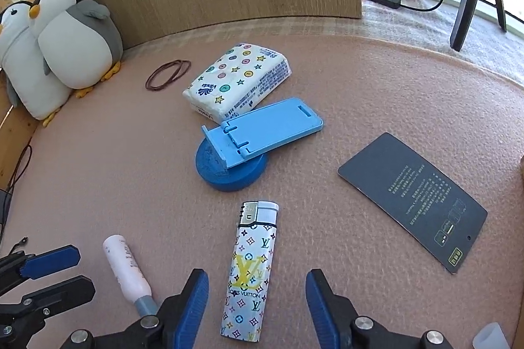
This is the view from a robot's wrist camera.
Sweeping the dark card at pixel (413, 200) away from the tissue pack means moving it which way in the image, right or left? right
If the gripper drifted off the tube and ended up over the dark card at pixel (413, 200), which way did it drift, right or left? right
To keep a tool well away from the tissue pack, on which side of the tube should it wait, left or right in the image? left
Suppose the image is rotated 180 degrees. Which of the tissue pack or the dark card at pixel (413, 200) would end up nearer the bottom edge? the tissue pack
